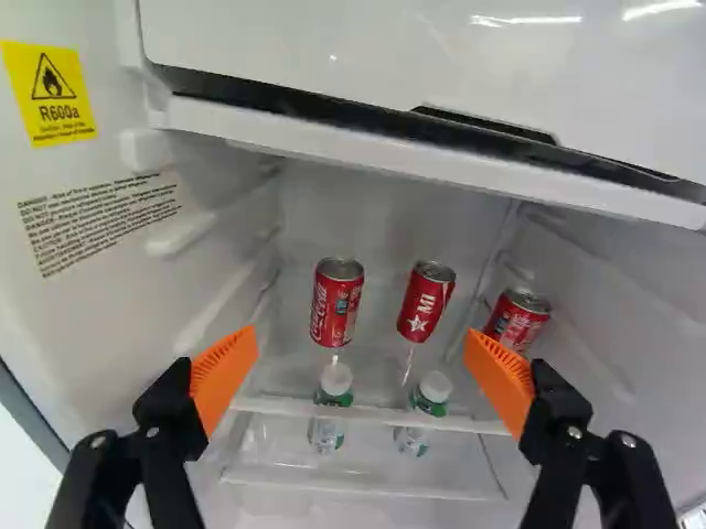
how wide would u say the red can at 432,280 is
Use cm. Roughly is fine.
approx. 5 centimeters
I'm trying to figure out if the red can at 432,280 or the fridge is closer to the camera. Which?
the fridge
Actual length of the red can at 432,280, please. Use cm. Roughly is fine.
approx. 11 centimeters
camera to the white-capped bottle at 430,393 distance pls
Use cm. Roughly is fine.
approx. 34 centimeters
